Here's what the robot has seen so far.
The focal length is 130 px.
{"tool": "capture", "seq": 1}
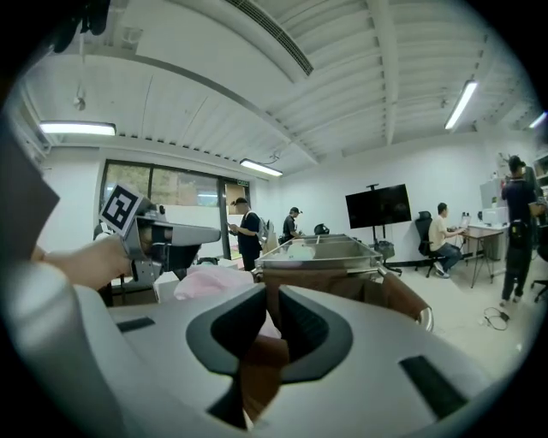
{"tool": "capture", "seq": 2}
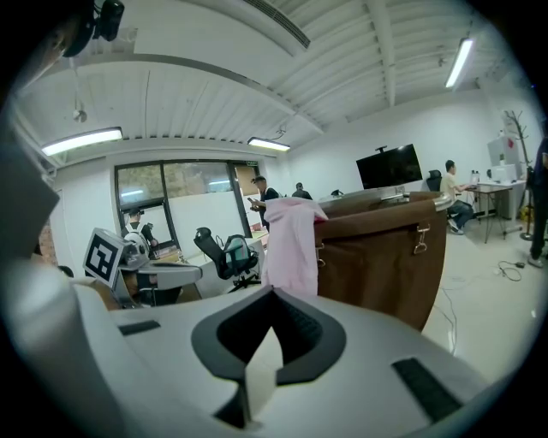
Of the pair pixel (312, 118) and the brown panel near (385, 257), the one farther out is pixel (312, 118).
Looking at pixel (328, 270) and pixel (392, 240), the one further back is pixel (328, 270).
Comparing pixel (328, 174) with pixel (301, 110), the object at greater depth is pixel (328, 174).
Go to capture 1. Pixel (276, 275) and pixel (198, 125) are 243 centimeters apart.
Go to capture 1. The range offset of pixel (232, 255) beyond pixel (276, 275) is 276 centimeters.
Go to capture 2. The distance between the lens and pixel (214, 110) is 165 centimeters.
